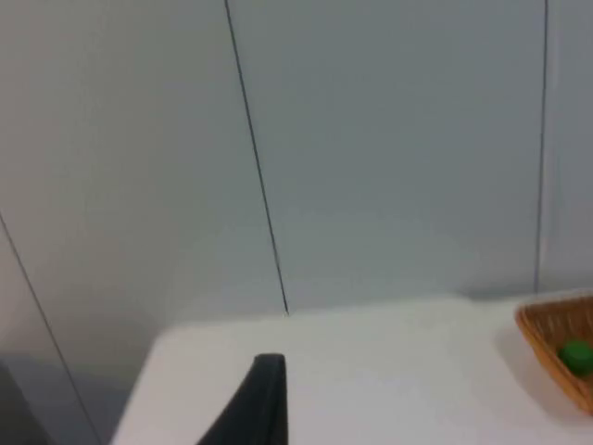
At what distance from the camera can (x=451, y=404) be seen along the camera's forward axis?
0.69 meters

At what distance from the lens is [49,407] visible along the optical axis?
1.01 meters

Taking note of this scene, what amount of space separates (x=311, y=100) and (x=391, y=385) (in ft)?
1.29

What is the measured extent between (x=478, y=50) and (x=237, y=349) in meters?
0.54

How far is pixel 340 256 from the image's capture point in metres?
0.89

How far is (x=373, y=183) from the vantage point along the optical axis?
836 mm

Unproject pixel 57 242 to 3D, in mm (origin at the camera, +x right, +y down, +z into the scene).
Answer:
(-365, 14, 863)

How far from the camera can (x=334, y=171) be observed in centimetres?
82.5

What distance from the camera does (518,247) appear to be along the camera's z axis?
0.89 m

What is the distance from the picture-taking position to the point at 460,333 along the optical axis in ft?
2.70

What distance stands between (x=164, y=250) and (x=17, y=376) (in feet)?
1.19

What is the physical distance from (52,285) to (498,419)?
2.208ft

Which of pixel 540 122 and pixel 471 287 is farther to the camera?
pixel 471 287

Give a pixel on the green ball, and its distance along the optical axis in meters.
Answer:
(576,354), 0.686 meters

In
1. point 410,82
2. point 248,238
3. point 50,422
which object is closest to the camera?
point 410,82

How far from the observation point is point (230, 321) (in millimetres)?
929

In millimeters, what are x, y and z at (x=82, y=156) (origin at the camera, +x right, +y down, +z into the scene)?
(-306, -107, 803)

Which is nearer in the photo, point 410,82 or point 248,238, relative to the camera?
point 410,82
